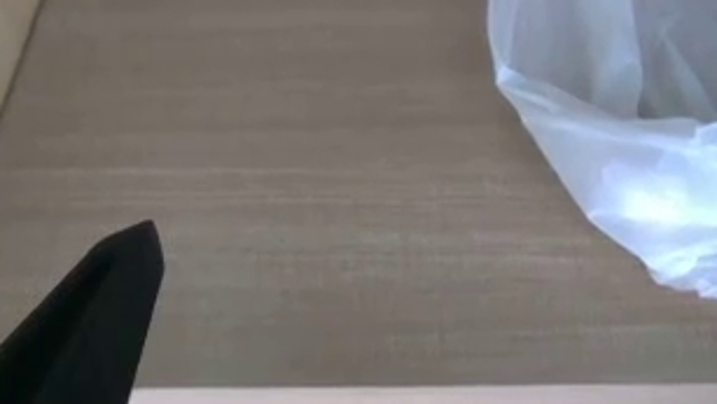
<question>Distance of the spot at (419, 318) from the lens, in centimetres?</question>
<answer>36.7 centimetres</answer>
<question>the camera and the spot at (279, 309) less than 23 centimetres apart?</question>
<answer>nope</answer>
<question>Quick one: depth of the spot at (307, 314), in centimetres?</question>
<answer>37.1 centimetres</answer>
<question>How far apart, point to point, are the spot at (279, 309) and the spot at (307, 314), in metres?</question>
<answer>0.014 metres</answer>
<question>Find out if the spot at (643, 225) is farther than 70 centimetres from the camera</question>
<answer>nope</answer>
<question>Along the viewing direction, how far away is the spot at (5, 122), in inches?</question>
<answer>17.9 inches</answer>
